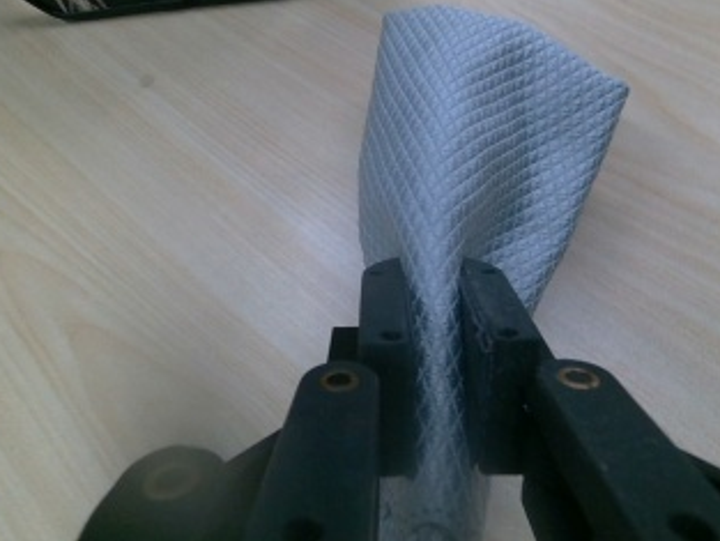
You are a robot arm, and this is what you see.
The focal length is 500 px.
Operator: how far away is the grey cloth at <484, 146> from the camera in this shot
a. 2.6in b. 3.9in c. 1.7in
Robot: b.
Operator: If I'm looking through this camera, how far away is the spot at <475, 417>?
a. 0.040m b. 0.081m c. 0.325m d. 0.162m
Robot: b.
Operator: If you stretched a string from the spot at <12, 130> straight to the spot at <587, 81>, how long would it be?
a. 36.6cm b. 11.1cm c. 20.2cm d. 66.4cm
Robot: c.
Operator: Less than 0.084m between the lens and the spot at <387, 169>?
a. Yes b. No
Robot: b.
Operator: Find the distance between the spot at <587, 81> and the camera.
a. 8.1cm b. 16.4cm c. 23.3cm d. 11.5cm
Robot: d.
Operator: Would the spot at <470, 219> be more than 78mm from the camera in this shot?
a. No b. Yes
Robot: b.
